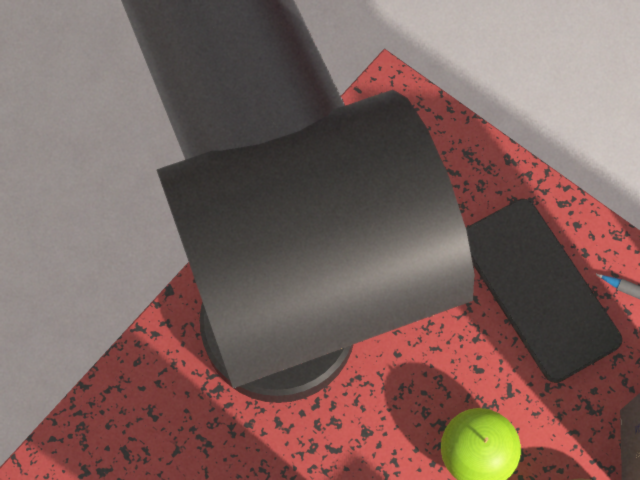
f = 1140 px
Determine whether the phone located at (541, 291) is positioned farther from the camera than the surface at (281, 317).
yes
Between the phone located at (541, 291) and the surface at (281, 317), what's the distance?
0.566 m
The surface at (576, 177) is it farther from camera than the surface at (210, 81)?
yes
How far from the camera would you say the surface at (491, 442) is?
0.881 m
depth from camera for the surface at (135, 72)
2.075 m
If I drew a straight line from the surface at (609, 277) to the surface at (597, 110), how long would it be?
1.120 m
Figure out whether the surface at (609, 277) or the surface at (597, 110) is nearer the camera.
the surface at (609, 277)
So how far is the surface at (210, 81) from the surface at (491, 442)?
0.486 m
